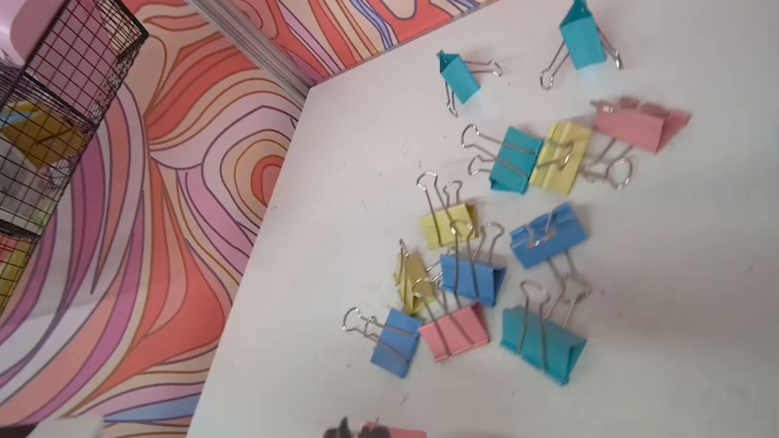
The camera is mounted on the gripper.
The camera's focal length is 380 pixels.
If you cut the picture in two and binned the half with the blue clip at (552, 233), which half, right or left, did you bin?
right
For a grab at the centre of this view, which way should the robot correct to get the blue clip at (552, 233), right or left?
right
